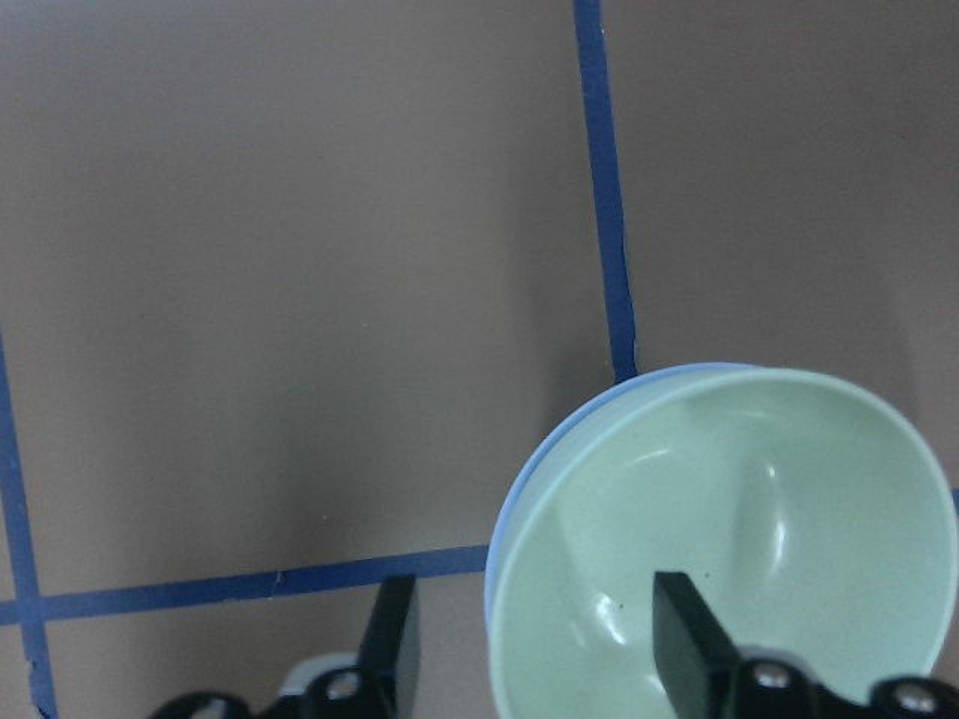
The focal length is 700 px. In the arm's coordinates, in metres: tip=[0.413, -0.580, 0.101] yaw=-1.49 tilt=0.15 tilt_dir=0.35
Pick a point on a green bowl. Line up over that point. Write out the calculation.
Green bowl: pixel (776, 486)
Spot straight below the gripper: (527, 537)
Error right in the image ≈ 0.083 m
Error up in the image ≈ 0.016 m
Image right, in the arm's axes = (cos(yaw), sin(yaw)) = (cos(-1.49), sin(-1.49)) = (0.081, -0.997)
Image up, in the arm's axes = (-sin(yaw), cos(yaw)) = (0.997, 0.081)
Move = error right × image right + error up × image up = 0.083 × (0.081, -0.997) + 0.016 × (0.997, 0.081) = (0.023, -0.081) m
Goal = tip + move = (0.413, -0.580) + (0.023, -0.081) = (0.436, -0.661) m
Distance to move = √(0.023² + (-0.081)²) = 0.084 m
Lined up before moving (within 0.02 m)? 0.084 ≥ 0.02, so no
